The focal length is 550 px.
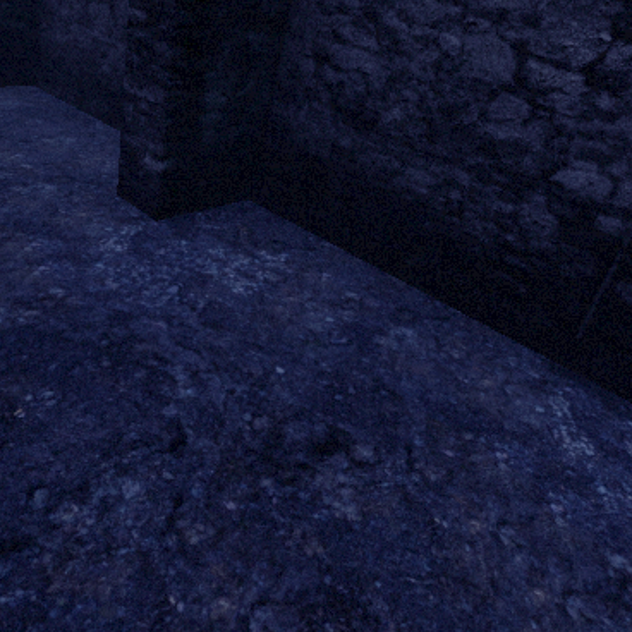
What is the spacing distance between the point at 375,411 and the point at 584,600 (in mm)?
1202

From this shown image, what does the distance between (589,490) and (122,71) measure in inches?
235

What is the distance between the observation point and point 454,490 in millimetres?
2946

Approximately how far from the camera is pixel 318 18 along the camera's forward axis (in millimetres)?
4378

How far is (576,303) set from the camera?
4.03 m

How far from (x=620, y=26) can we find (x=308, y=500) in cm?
323

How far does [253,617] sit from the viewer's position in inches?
84.2

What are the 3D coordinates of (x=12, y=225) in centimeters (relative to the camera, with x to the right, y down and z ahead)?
(-233, -69, 391)

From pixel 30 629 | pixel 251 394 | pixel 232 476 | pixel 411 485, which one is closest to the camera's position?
pixel 30 629

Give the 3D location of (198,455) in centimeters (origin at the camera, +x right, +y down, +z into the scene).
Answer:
(-57, 65, 265)

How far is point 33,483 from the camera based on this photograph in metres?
2.28

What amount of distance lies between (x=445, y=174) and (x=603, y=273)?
1.25 meters

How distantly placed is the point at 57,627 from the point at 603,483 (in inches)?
109

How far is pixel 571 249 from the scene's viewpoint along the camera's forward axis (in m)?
3.93

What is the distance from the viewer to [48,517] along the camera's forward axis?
2.19 metres

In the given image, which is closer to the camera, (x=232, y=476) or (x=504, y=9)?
(x=232, y=476)

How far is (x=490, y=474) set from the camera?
10.2ft

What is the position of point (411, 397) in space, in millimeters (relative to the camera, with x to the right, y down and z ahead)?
(542, 462, 3469)

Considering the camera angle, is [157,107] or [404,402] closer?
[404,402]

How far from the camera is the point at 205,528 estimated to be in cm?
237

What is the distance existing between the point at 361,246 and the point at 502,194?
1.27 m

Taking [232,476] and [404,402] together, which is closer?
[232,476]

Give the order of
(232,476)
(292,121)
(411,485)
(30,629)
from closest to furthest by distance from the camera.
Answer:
(30,629) < (232,476) < (411,485) < (292,121)
